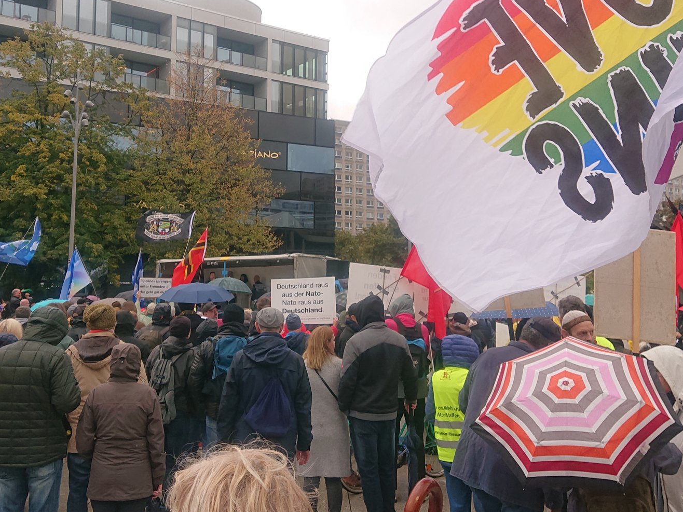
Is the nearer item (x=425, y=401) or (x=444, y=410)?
(x=444, y=410)

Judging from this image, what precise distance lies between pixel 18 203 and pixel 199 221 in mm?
7406

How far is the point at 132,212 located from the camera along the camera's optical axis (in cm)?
2850

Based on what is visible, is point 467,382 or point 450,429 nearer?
point 467,382

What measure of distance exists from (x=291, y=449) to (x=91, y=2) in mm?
40007

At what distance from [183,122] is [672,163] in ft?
99.5

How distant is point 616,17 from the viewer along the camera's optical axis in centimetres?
351

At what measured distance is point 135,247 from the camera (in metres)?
28.9

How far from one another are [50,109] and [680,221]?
76.4ft

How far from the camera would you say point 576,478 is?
10.6 ft

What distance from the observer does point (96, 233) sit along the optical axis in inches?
1056

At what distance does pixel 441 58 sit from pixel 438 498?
7.97 ft

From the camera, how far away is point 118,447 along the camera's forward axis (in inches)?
201

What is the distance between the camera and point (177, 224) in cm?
2068

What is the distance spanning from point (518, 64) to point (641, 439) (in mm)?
1873

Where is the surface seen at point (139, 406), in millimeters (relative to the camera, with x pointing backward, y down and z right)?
(-5152, 1040, -1406)

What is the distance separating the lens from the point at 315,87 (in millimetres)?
48264

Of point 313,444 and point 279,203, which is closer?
point 313,444

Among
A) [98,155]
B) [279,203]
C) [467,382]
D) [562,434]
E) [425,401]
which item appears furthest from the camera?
[279,203]

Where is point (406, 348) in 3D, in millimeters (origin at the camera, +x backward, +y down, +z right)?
(-6581, 802, 560)

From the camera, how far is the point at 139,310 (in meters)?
14.1

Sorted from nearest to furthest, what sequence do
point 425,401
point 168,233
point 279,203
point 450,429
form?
point 450,429
point 425,401
point 168,233
point 279,203

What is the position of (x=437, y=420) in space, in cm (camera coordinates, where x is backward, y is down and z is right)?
(-615, 133, 77)
